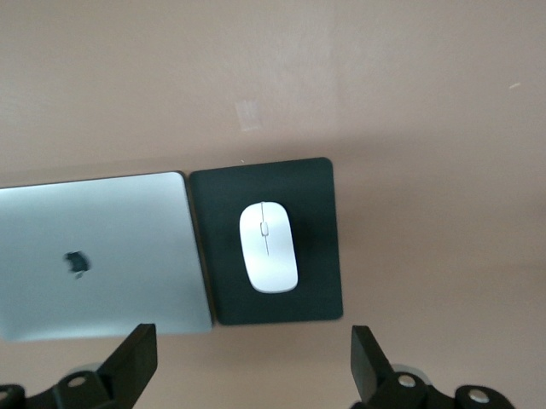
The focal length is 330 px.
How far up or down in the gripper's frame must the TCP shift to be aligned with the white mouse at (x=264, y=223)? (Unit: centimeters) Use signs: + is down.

-3

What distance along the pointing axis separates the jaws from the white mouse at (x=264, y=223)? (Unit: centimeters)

21

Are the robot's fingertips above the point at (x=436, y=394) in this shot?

yes

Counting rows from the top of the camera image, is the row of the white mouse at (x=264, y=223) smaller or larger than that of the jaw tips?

smaller

